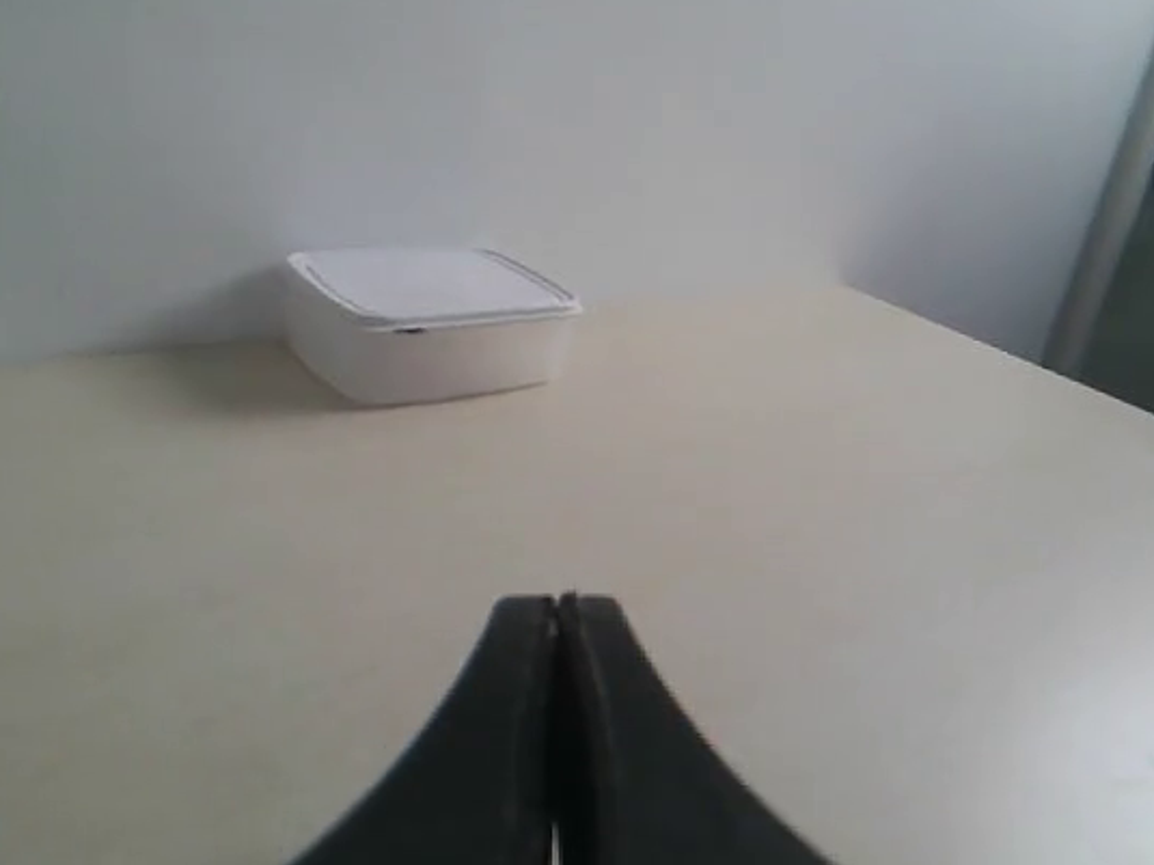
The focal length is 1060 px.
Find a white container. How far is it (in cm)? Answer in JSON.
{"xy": [397, 328], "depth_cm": 66.0}
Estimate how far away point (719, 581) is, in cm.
55.3
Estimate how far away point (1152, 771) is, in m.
0.46
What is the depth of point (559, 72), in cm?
79.6
